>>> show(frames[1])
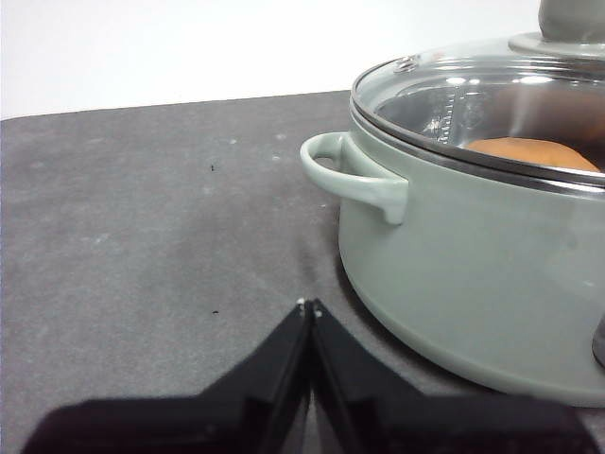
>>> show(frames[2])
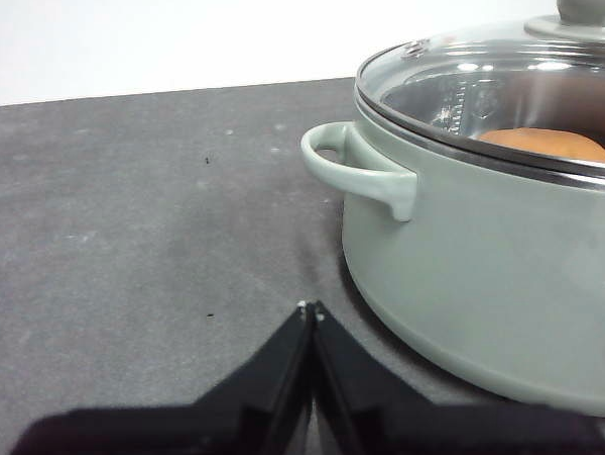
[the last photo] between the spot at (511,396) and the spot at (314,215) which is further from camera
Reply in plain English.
Between the spot at (511,396) and the spot at (314,215), the object deeper in the scene is the spot at (314,215).
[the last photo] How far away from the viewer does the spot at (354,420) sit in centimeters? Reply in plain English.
The spot at (354,420) has a depth from the camera of 7.1 cm.
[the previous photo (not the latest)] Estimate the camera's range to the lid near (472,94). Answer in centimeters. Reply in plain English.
The lid near (472,94) is at a depth of 32.7 cm.
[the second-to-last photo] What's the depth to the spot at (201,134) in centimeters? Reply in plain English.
The camera sees the spot at (201,134) at a depth of 60.2 cm.
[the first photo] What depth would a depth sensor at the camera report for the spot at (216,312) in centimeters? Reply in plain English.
The spot at (216,312) is at a depth of 30.1 cm.
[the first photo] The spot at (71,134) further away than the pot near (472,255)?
Yes.
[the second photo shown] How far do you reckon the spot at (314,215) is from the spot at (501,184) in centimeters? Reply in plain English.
A string stretched from the spot at (314,215) to the spot at (501,184) would measure 23.8 cm.
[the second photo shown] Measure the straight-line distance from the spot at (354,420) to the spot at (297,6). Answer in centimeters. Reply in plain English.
The distance from the spot at (354,420) to the spot at (297,6) is 74.2 cm.
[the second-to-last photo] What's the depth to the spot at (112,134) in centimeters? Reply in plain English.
The camera sees the spot at (112,134) at a depth of 61.2 cm.
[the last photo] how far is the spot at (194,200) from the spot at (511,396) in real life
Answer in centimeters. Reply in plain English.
From the spot at (511,396) to the spot at (194,200) it is 31.2 cm.
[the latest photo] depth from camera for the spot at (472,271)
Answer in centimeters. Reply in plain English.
Measured from the camera, the spot at (472,271) is 19.6 cm away.
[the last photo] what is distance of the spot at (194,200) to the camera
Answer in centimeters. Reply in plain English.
The depth at the spot at (194,200) is 43.2 cm.
